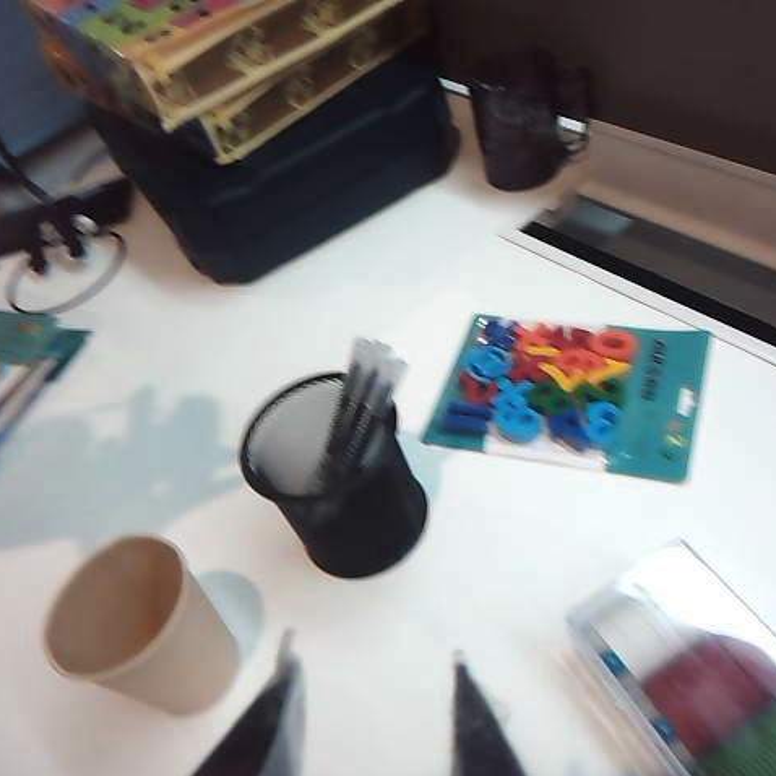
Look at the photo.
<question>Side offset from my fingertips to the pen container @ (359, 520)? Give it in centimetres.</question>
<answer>Left by 4.2 cm</answer>
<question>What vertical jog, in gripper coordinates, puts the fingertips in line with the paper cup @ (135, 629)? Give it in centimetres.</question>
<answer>Down by 25.2 cm</answer>
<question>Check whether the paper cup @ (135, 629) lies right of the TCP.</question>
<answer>No</answer>
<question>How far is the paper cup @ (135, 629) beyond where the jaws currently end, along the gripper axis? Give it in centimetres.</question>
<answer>21.9 cm</answer>
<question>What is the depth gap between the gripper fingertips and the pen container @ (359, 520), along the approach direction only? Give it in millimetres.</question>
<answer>247 mm</answer>
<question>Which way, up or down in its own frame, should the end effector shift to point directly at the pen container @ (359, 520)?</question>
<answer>Down</answer>
